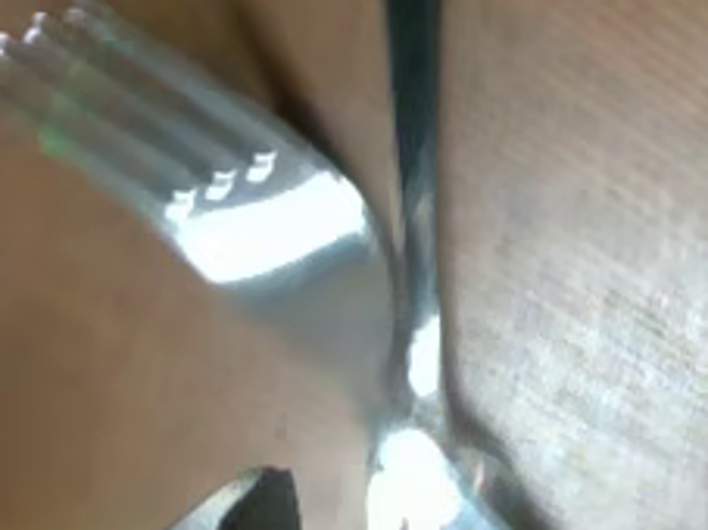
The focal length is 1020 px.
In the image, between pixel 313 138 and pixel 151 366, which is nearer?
pixel 313 138

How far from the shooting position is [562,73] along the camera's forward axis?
0.128 meters

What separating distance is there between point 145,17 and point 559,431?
87mm

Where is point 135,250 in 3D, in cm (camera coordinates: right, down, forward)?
(-3.0, -0.3, 15.8)

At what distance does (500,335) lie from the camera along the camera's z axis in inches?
6.03

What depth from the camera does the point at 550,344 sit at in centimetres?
15.2

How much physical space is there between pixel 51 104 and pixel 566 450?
0.301 ft

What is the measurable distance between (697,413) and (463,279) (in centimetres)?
4.3

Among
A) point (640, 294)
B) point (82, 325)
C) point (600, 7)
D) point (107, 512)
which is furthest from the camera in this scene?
point (107, 512)

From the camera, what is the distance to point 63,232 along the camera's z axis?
158 millimetres

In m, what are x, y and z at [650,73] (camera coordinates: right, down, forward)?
(0.038, -0.025, 0.125)

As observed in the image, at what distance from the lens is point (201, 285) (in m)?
0.159

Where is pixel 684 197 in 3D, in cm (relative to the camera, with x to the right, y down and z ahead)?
(4.5, -0.9, 13.4)

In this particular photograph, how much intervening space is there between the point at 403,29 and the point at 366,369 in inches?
2.21

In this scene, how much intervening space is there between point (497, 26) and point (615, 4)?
1.5 cm

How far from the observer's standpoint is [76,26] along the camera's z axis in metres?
0.139

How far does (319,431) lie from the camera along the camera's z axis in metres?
0.171

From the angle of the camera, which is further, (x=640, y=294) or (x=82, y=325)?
(x=82, y=325)

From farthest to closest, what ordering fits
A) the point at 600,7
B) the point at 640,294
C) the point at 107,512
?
1. the point at 107,512
2. the point at 640,294
3. the point at 600,7

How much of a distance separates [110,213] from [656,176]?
7.8 cm

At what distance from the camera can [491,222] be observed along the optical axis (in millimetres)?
143

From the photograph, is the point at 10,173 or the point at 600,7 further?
the point at 10,173

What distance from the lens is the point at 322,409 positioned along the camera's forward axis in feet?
0.551
